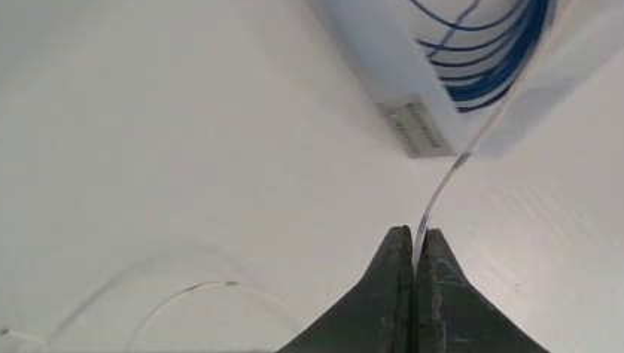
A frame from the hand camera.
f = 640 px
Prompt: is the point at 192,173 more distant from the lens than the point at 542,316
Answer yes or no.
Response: no

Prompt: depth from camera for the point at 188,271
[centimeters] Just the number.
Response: 25.5

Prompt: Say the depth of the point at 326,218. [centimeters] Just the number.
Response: 27.3

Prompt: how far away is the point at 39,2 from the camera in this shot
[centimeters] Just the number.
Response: 24.1

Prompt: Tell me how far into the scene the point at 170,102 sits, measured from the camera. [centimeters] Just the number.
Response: 25.4

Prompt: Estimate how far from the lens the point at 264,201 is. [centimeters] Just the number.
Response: 26.5

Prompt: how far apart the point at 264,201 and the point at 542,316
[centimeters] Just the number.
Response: 15.3

